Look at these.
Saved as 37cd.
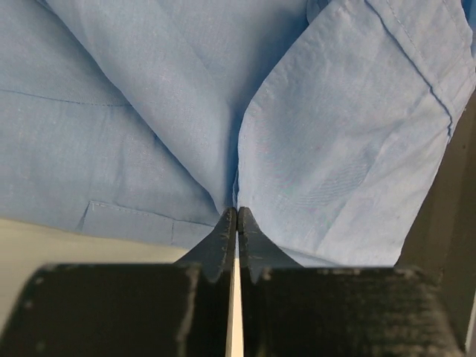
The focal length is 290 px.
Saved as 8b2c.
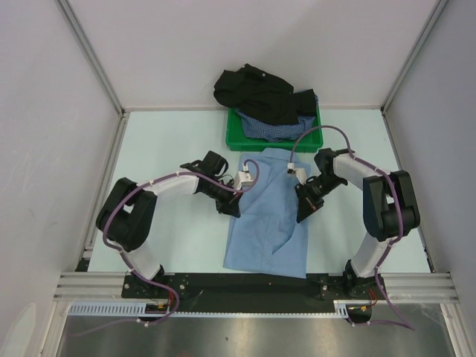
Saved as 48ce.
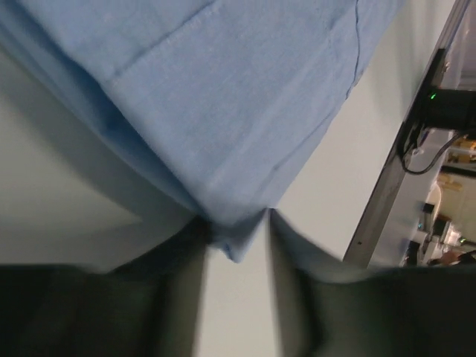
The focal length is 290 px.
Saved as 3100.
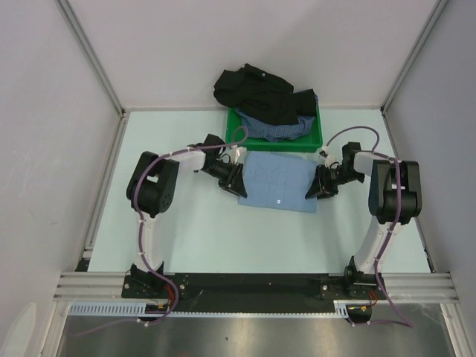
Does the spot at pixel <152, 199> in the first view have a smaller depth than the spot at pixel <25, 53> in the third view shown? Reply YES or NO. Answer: NO
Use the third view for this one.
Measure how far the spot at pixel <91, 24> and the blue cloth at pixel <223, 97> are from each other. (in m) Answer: Roughly 0.049 m
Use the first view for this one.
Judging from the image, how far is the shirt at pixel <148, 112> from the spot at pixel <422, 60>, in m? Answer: Roughly 0.170 m
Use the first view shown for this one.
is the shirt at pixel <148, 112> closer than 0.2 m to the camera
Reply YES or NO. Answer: YES
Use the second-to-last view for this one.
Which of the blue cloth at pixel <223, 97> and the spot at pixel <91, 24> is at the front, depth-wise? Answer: The spot at pixel <91, 24>
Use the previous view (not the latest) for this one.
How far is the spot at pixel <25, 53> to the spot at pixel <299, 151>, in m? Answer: Roughly 0.122 m
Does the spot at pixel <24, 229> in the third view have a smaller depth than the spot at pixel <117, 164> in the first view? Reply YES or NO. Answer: YES
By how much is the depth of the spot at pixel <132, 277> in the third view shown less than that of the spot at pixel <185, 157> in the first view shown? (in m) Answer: 0.090 m
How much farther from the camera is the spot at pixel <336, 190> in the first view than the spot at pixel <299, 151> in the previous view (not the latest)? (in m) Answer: 0.036 m
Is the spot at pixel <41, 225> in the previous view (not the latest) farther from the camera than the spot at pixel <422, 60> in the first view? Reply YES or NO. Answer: NO
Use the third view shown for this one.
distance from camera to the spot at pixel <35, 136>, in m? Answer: Roughly 0.086 m
